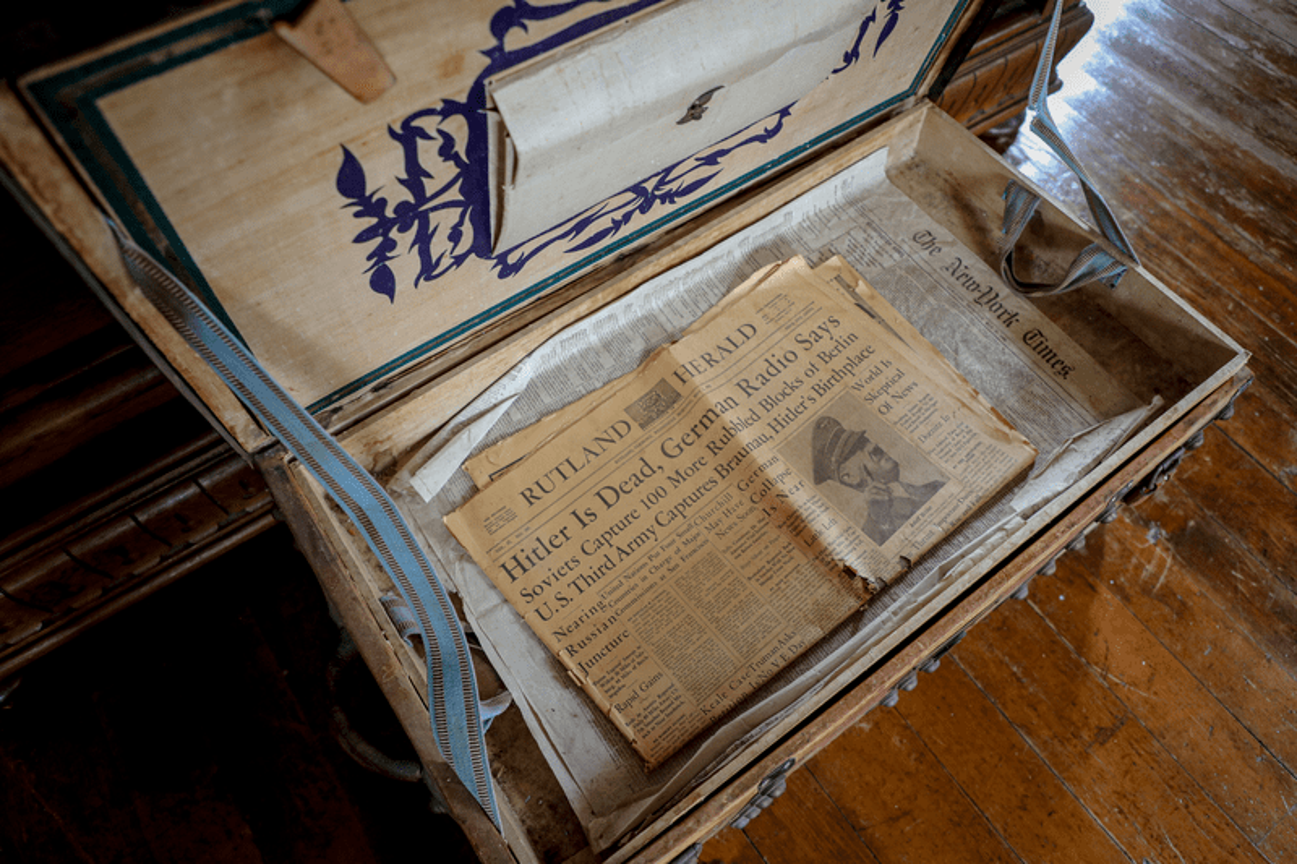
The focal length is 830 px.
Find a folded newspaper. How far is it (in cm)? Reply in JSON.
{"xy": [733, 496], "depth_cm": 66.2}
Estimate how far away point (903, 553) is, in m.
0.652
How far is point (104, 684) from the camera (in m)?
0.824
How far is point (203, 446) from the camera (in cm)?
70.6
